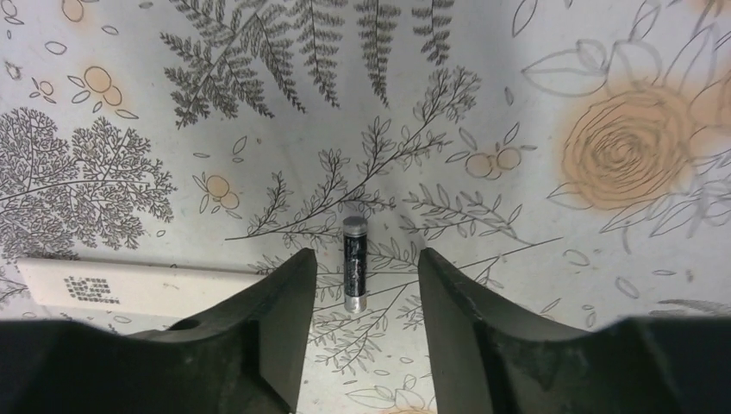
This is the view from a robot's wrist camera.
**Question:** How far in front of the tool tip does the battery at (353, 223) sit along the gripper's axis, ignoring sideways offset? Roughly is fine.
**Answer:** 1 cm

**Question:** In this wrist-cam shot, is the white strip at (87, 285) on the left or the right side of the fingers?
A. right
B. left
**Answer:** B

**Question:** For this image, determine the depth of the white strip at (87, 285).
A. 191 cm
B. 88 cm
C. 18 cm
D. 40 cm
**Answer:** C

